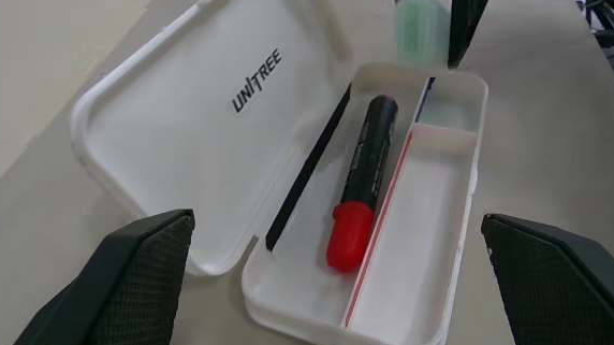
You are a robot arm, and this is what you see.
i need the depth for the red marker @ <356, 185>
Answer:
That's 21.4 cm.
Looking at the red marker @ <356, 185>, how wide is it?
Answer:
That'd be about 1.8 cm.
